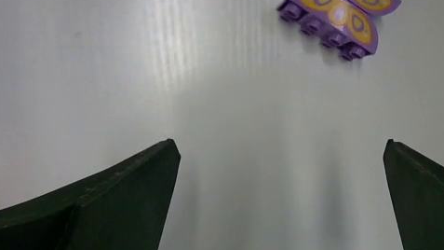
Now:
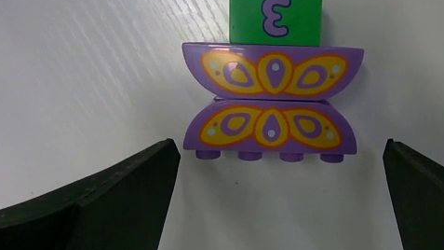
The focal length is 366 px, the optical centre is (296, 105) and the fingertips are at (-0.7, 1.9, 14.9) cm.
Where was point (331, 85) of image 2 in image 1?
[378, 9]
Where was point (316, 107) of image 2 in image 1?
[365, 16]
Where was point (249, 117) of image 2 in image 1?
[331, 0]
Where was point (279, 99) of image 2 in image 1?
[350, 0]
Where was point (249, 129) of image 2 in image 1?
[328, 7]
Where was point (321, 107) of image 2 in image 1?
[368, 18]
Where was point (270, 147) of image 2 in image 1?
[333, 23]
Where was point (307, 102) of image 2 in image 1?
[363, 10]
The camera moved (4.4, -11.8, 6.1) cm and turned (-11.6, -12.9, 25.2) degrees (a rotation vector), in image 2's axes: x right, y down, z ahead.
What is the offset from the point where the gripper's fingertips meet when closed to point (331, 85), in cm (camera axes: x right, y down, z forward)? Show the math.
Same point in image 1: (378, 9)
Lens distortion: small
Without the rotation = (378, 9) rotated by (11.6, 12.9, -25.2) degrees = (404, -135)
Disparity in y = -135 − 85 = -220 px
Pixels from centre = -135 − 105 = -240 px
Depth = (focal length × move down − pixels from centre × move ahead) / disparity = (366 × (-11.8) − (-240) × 6.1) / (-220) = (-4318.8 − (-1464)) / (-220) = -2854.8 / (-220) = 13.0 cm
Right of the camera = (x − centre x) × depth / focal length = (331 − 296) × 13.0 / 366 = 1.2 cm
Down from the camera = (y − centre y) × depth / focal length = (85 − 105) × 13.0 / 366 = -0.7 cm
Offset = (right, down, depth) − fingertips = (1.2, -0.7, 13.0) − (-0.7, 1.9, 14.9) = (1.9, -2.6, -1.9) cm
Between the fingers? no
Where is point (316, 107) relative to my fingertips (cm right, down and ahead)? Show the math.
Same point in image 1: (365, 16)
Lens distortion: small
Without the rotation = (365, 16) rotated by (11.6, 12.9, -25.2) degrees = (393, -118)
Disparity in y = -118 − 107 = -225 px
Pixels from centre = -118 − 105 = -223 px
Depth = (focal length × move down − pixels from centre × move ahead) / disparity = (366 × (-11.8) − (-223) × 6.1) / (-225) = (-4318.8 − (-1360.3)) / (-225) = -2958.5 / (-225) = 13.1 cm
Right of the camera = (x − centre x) × depth / focal length = (316 − 296) × 13.1 / 366 = 0.7 cm
Down from the camera = (y − centre y) × depth / focal length = (107 − 105) × 13.1 / 366 = 0.1 cm
Offset = (right, down, depth) − fingertips = (0.7, 0.1, 13.1) − (-0.7, 1.9, 14.9) = (1.4, -1.8, -1.8) cm
Between the fingers? no
